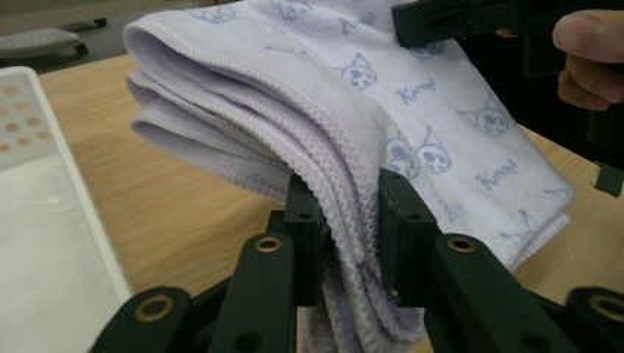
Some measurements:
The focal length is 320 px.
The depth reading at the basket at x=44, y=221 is 261 millimetres.
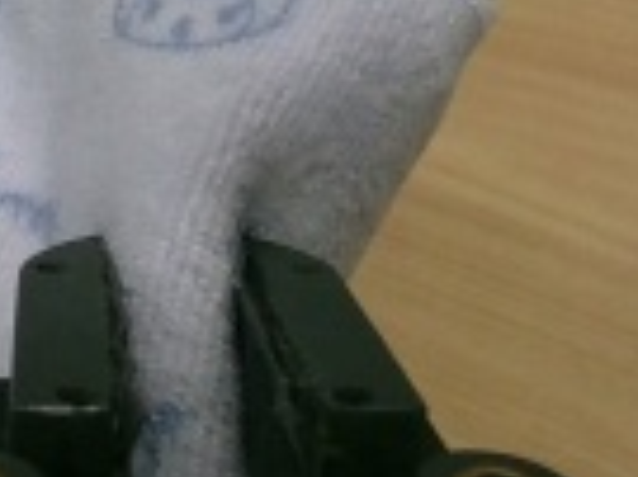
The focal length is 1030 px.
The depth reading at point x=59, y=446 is 72 millimetres.
